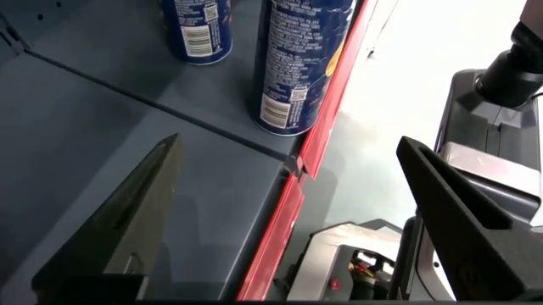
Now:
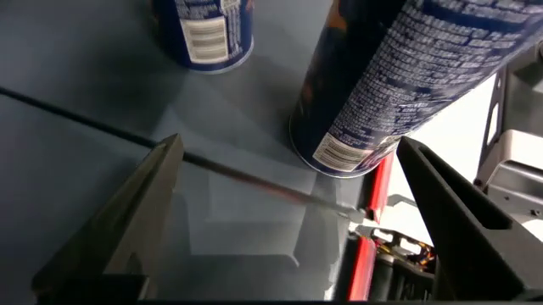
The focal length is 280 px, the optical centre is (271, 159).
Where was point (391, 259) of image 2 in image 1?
[373, 281]
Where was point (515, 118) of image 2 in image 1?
[454, 133]
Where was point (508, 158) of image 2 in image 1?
[446, 163]
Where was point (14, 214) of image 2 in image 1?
[62, 136]
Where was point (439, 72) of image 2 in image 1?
[296, 41]
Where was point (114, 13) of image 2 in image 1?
[141, 26]
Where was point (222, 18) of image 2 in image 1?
[207, 26]
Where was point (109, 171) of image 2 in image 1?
[125, 117]
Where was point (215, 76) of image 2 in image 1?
[204, 67]
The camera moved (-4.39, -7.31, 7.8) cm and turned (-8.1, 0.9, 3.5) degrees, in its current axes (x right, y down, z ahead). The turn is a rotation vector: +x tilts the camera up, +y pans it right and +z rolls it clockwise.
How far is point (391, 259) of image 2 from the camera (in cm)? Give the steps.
In image 1: (373, 281)
Lens distortion: small
Without the rotation = (373, 281) rotated by (8.1, -0.9, -3.5) degrees = (369, 230)
Shift in y = 230 - 259 = -29 px
Pixels from centre = 230 - 159 = 71 px
Depth = (focal length · move down - pixels from centre · move ahead) / shift = (280 · (-7.31) - 71 · 7.8) / (-29) = (-2046.8 - 553.8) / (-29) = -2600.6 / (-29) = 89.7 cm
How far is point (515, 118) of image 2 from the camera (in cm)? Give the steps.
In image 1: (454, 133)
Lens distortion: small
Without the rotation = (454, 133) rotated by (8.1, -0.9, -3.5) degrees = (449, 81)
Shift in x = 449 - 515 = -66 px
Pixels from centre = 449 - 271 = 178 px
Depth = (focal length · move right - pixels from centre · move ahead) / shift = (280 · (-4.39) - 178 · 7.8) / (-66) = (-1229.2 - 1388.4) / (-66) = -2617.6 / (-66) = 39.7 cm
